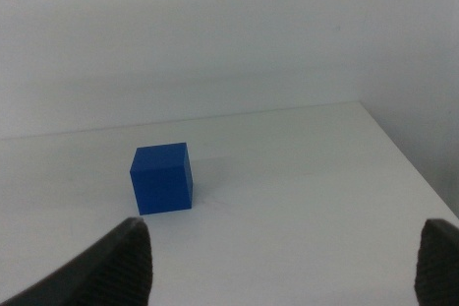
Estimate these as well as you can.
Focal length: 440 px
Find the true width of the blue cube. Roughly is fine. 6 centimetres.
